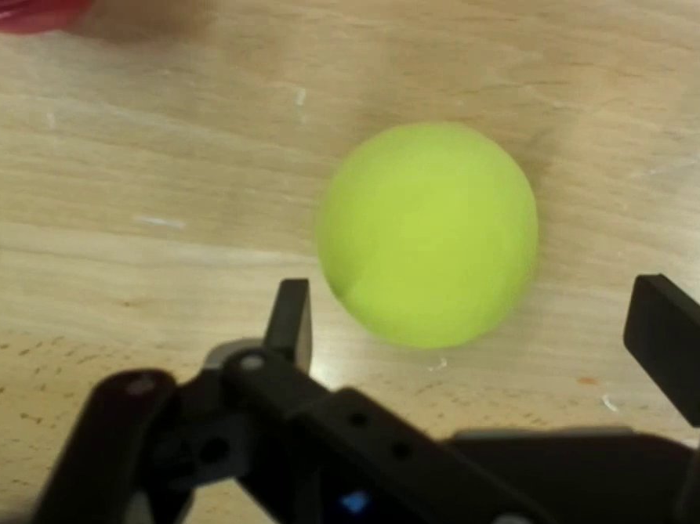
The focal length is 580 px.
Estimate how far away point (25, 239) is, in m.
0.20
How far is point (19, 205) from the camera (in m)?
0.20
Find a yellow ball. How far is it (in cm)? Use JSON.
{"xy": [427, 236], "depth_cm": 13.5}
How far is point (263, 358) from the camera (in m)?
0.12
